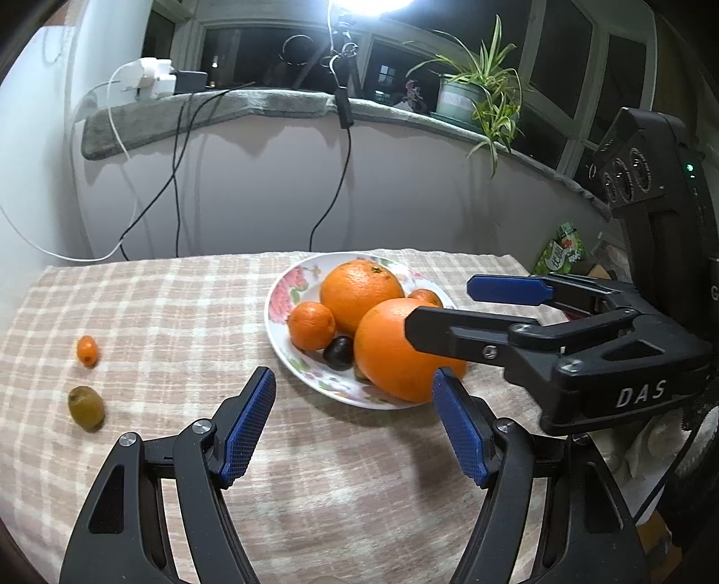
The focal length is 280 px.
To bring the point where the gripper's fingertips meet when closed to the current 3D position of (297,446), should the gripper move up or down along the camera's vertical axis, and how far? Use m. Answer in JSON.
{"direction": "down", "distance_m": 0.067}

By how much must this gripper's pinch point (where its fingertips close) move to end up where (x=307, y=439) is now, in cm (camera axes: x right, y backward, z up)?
(-3.3, -4.4, -6.4)

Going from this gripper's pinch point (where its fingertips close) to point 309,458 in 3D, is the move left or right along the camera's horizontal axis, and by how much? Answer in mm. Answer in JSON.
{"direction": "left", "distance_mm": 30}

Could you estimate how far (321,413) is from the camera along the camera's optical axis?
0.631 ft

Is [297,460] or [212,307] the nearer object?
[297,460]

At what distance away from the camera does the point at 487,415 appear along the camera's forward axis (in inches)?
3.16

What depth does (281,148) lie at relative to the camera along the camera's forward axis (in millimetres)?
378

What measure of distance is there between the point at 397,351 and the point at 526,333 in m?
0.090

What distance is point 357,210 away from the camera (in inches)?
19.45

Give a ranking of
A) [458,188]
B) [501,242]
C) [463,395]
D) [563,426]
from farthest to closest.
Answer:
[501,242] > [458,188] > [463,395] > [563,426]

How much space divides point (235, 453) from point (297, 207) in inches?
17.52

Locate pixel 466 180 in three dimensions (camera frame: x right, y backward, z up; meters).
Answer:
(0.231, -0.503, 0.244)

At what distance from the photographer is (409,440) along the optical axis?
183 millimetres

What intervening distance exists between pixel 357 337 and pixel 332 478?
0.096 m

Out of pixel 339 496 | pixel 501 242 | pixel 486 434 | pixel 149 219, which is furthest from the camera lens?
pixel 501 242

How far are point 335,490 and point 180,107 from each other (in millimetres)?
486

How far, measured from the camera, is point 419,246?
59.4cm

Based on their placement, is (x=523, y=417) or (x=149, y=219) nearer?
(x=523, y=417)

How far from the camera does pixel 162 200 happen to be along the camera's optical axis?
0.364 m

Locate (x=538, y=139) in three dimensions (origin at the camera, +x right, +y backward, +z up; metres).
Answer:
(1.165, -1.249, 1.014)

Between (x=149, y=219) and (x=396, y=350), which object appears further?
(x=149, y=219)

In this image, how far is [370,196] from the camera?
481mm

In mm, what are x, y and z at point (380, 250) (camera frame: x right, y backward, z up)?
(37, -387, 68)

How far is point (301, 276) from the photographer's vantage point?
26.1 cm

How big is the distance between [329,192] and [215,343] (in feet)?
1.104

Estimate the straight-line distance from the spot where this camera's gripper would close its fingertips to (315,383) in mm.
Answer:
55

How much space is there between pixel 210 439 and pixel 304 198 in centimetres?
44.0
